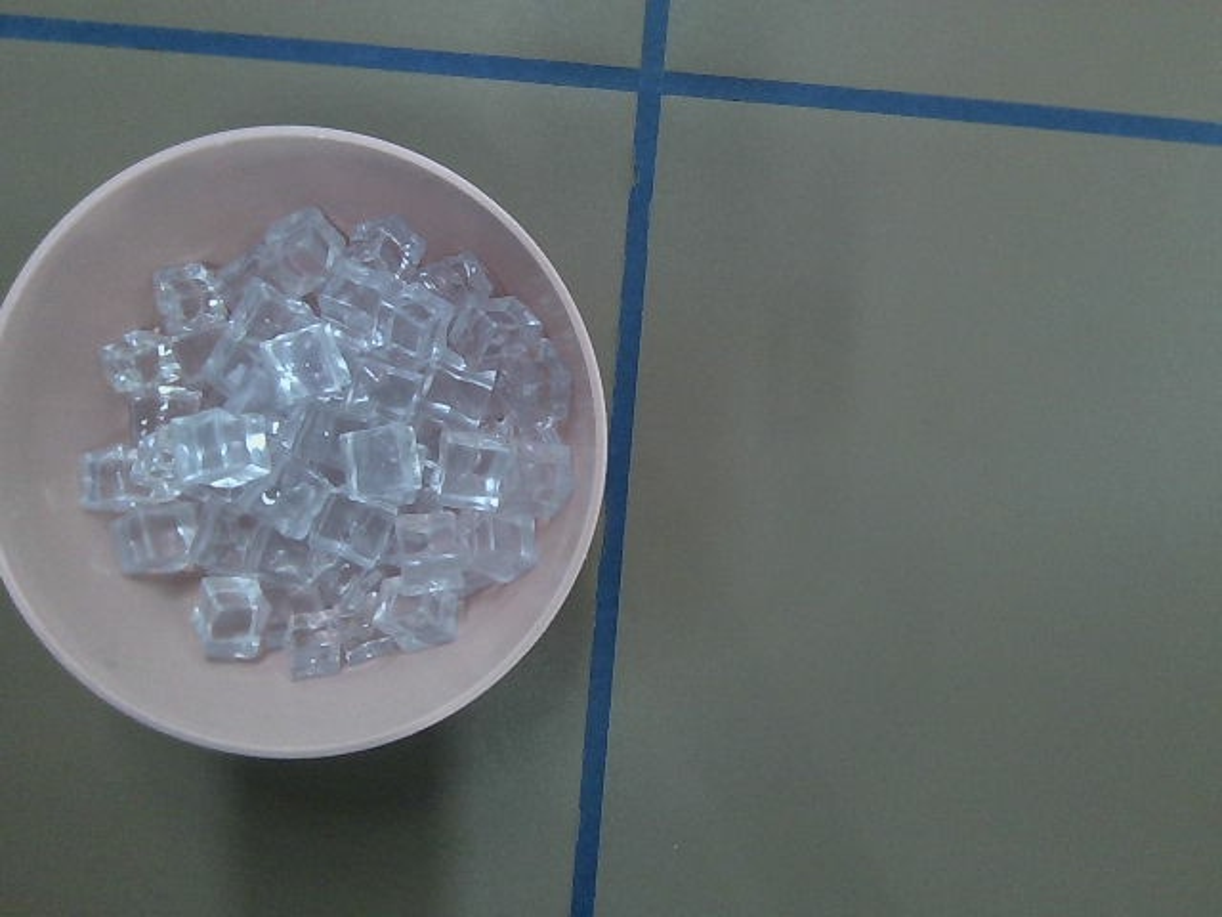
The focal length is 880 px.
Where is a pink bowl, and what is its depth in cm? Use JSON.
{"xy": [201, 199], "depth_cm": 30.3}
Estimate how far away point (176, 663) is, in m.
0.314
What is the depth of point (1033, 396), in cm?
38.4
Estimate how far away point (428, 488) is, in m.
0.324
